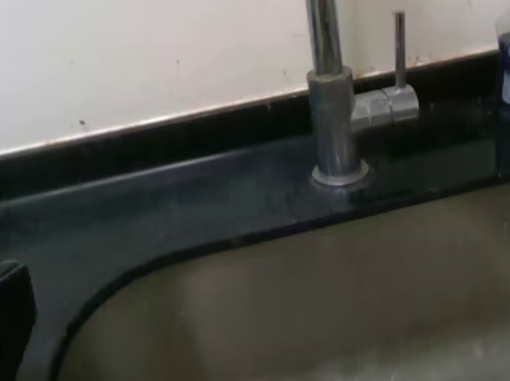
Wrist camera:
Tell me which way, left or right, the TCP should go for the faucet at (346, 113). right
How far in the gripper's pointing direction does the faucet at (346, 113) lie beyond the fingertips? 309 mm
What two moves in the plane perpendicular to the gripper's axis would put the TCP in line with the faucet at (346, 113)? right by 52 mm and down by 115 mm
